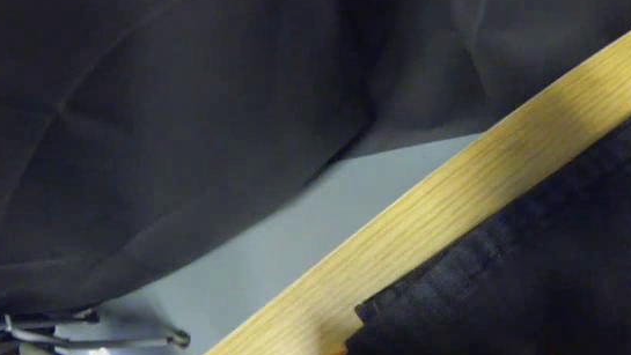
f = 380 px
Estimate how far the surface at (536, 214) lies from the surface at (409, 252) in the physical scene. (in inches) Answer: 2.2 inches
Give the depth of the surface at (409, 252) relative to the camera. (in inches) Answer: 5.7 inches
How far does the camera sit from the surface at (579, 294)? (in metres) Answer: 0.111 metres
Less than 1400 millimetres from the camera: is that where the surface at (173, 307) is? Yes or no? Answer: Yes
